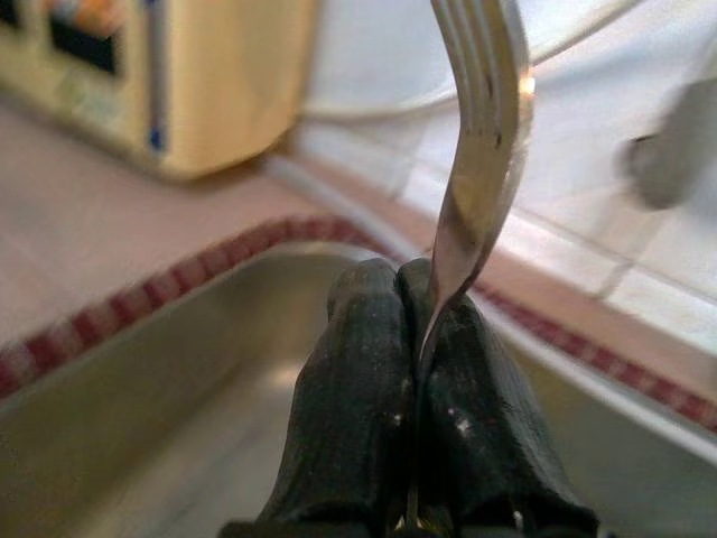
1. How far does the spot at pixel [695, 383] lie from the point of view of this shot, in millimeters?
Approximately 298 millimeters.
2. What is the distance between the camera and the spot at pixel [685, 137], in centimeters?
It's roughly 24.0 centimeters from the lens.
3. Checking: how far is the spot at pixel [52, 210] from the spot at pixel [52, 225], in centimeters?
I'd say 1.6 centimeters.
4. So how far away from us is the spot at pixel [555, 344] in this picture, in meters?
0.298 meters.
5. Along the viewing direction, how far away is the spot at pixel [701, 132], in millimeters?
It's 236 millimeters away.
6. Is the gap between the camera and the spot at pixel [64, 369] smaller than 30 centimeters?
Yes.
